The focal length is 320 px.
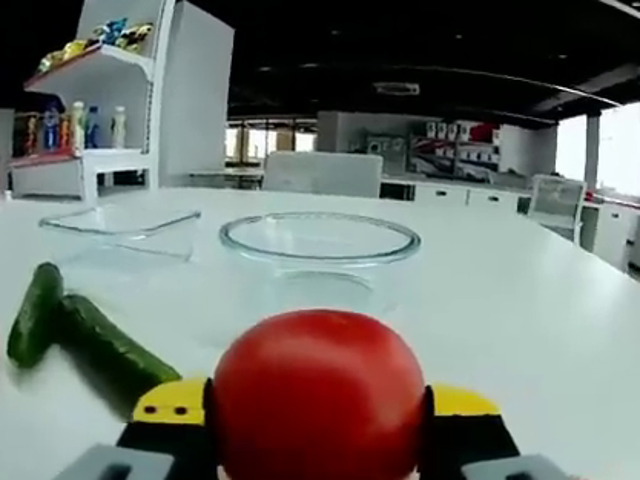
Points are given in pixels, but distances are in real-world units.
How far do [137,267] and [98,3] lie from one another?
168.2 centimetres

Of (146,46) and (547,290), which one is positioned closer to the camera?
(547,290)

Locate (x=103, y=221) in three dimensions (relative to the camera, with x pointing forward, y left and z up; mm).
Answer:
(363, 292, 22)

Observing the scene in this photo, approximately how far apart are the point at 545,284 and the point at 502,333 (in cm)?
16.0

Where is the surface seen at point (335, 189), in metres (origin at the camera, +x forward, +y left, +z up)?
(1.184, -0.057, 0.188)

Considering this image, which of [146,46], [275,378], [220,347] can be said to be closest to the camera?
[275,378]

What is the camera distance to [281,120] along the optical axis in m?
5.667

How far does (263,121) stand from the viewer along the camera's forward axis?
5.675 meters

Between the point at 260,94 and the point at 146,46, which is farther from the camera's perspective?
the point at 260,94

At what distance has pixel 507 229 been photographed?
642 mm

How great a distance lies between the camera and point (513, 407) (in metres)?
0.141

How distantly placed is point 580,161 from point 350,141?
4491mm

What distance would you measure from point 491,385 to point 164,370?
7.24 inches

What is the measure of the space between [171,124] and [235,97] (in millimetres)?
3424

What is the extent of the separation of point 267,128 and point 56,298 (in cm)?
594.5

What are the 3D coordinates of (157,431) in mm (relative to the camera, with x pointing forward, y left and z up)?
(65, 42, -50)

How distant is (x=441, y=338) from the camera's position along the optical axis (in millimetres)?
222

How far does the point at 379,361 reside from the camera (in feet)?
0.275

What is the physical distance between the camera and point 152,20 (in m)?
0.977

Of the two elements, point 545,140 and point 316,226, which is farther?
point 545,140

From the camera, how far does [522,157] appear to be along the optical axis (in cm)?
554.7

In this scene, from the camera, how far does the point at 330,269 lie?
199 mm

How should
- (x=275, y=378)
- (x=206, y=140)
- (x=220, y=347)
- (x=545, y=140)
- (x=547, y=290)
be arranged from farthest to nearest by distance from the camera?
(x=545, y=140) → (x=206, y=140) → (x=547, y=290) → (x=220, y=347) → (x=275, y=378)
